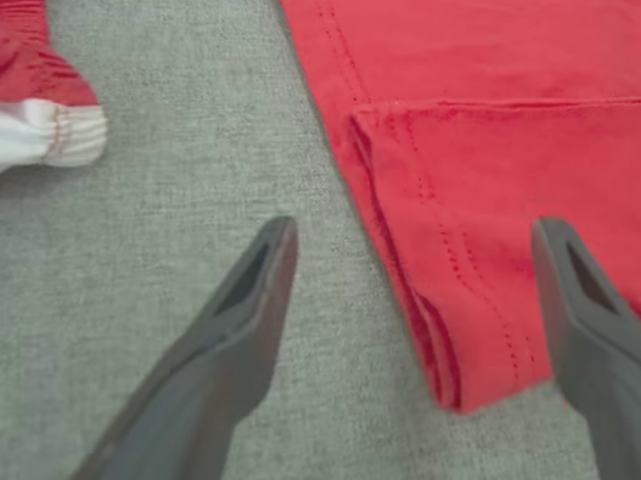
Operator: Work out how far the spot at pixel (310, 384) is from the spot at pixel (488, 350).
(1) 6.0 centimeters
(2) 9.2 centimeters
(3) 4.0 centimeters
(4) 13.9 centimeters
Robot: (3) 4.0 centimeters
Operator: I need to know which is nearer the camera, the spot at pixel (106, 178) or the spot at pixel (429, 458).
(1) the spot at pixel (429, 458)
(2) the spot at pixel (106, 178)
Robot: (1) the spot at pixel (429, 458)
Operator: Does the spot at pixel (341, 452) fall at a range of less than 26 centimeters from the camera?
(1) Yes
(2) No
Robot: (1) Yes
Operator: Is the distance from the camera to the spot at pixel (274, 90) smaller than the distance from the camera to the spot at pixel (488, 350)?
(1) No
(2) Yes
Robot: (1) No
Operator: what is distance between the spot at pixel (106, 178) and the spot at pixel (409, 120)
(1) 20.7 centimeters
(2) 7.9 centimeters
(3) 12.8 centimeters
(4) 4.9 centimeters
Robot: (2) 7.9 centimeters
Operator: Could you figure out which of the spot at pixel (409, 120) and the spot at pixel (310, 384) is farther away?
(1) the spot at pixel (310, 384)
(2) the spot at pixel (409, 120)
Robot: (2) the spot at pixel (409, 120)
Operator: Compute the norm of the vector from the spot at pixel (429, 458) to the spot at pixel (274, 90).
(1) 7.0 centimeters
(2) 4.6 centimeters
(3) 3.0 centimeters
(4) 10.8 centimeters
Robot: (4) 10.8 centimeters
